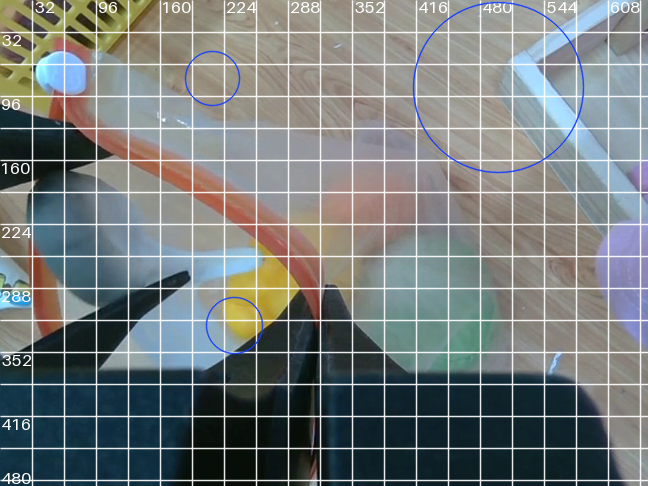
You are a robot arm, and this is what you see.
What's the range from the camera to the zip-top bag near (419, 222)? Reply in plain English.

The zip-top bag near (419, 222) has a depth from the camera of 0.344 m.

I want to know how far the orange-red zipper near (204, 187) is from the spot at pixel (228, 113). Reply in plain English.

The distance separating the orange-red zipper near (204, 187) and the spot at pixel (228, 113) is roughly 0.303 m.

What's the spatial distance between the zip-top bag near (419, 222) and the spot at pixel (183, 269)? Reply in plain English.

In the real scene, the zip-top bag near (419, 222) and the spot at pixel (183, 269) are separated by 0.201 m, point to point.

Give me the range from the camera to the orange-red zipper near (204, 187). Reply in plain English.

Relative to the camera, the orange-red zipper near (204, 187) sits at a depth of 0.130 m.

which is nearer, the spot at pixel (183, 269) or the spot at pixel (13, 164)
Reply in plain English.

Comparing the spot at pixel (183, 269) with the spot at pixel (13, 164), the nearer to the camera is the spot at pixel (13, 164).

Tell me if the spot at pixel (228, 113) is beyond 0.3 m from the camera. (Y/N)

Y

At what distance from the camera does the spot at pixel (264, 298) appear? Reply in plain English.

The distance from the camera to the spot at pixel (264, 298) comes out to 0.271 m.

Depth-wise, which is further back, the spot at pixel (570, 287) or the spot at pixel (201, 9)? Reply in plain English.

Measured from the camera, the farther of the spot at pixel (570, 287) and the spot at pixel (201, 9) is the spot at pixel (201, 9).

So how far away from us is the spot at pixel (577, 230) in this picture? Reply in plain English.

The distance between the lens and the spot at pixel (577, 230) is 0.342 m.

